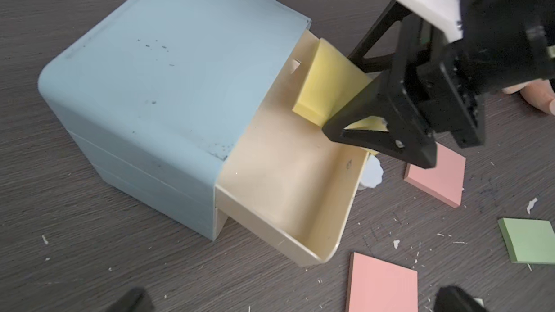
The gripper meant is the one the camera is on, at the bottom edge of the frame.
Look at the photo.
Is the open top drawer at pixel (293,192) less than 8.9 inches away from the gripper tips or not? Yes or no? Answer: Yes
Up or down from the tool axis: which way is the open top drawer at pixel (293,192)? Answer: Down
